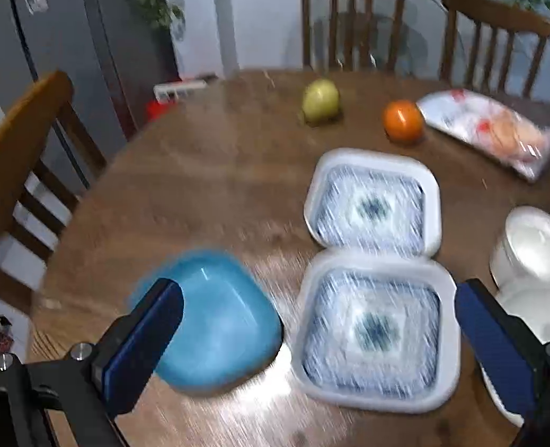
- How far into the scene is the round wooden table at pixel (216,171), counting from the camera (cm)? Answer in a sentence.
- From the lens, the round wooden table at pixel (216,171) is about 44 centimetres away.
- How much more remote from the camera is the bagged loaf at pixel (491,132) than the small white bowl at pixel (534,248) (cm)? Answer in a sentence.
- From the camera, the bagged loaf at pixel (491,132) is more distant than the small white bowl at pixel (534,248) by 11 centimetres.
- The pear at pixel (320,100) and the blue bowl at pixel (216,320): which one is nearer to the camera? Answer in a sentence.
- Of the pear at pixel (320,100) and the blue bowl at pixel (216,320), the lower depth value goes to the blue bowl.
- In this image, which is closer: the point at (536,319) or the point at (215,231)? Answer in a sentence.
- Measured from the camera, the closer of the point at (536,319) and the point at (215,231) is the point at (536,319).
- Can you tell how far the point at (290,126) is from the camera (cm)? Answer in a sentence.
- From the lens, the point at (290,126) is about 49 centimetres away.
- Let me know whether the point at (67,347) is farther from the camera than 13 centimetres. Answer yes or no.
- yes
